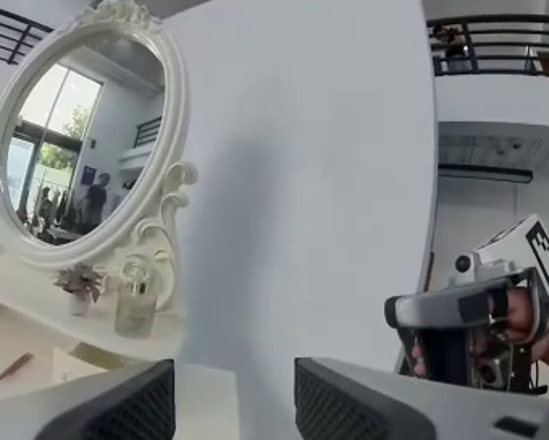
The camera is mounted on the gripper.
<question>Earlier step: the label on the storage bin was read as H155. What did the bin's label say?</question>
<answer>The bin's label said H155.</answer>
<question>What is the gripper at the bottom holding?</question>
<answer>It isn't holding anything; its jaws are open and empty.</answer>
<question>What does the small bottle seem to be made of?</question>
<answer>It seems to be made of clear glass.</answer>
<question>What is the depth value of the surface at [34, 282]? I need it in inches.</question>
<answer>14.0 inches</answer>
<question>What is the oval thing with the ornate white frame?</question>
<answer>It is a mirror.</answer>
